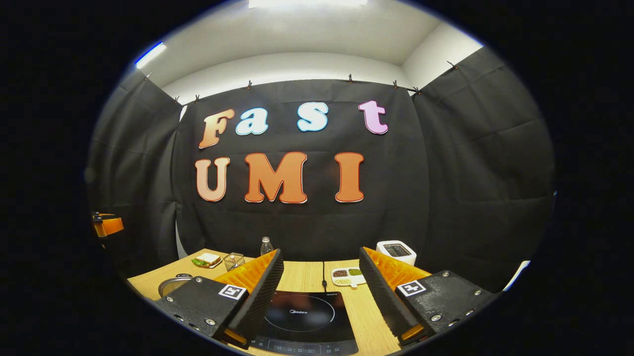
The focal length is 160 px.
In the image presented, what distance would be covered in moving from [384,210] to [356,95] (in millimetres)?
851

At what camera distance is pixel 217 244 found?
31.80 inches

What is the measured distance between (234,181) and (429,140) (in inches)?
49.79

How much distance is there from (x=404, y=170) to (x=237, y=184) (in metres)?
0.988

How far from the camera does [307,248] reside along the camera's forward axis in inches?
31.74

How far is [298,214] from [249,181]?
0.345 metres

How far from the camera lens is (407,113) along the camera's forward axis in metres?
0.884

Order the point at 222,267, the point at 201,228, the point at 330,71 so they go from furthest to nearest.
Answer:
the point at 330,71, the point at 201,228, the point at 222,267

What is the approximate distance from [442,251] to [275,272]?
99.7 cm

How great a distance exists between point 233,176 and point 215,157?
0.205 m

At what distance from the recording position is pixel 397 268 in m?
0.089

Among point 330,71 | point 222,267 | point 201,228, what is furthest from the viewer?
point 330,71

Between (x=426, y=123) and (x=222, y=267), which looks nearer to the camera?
(x=222, y=267)

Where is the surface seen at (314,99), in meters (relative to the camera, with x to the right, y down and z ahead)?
(-0.028, -0.597, 0.887)

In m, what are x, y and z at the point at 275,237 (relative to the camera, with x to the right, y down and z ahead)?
(-0.240, 0.352, 0.812)

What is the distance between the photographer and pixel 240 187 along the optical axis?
83.6cm

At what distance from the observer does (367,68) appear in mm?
1002

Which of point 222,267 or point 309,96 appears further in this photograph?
point 309,96

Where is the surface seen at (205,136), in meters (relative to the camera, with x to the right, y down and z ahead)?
(-0.754, -0.343, 0.821)

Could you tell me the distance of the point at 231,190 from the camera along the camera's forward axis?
833mm

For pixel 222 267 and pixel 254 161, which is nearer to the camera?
pixel 222 267

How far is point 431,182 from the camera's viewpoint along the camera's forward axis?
820 millimetres

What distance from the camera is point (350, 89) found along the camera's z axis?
0.899 m
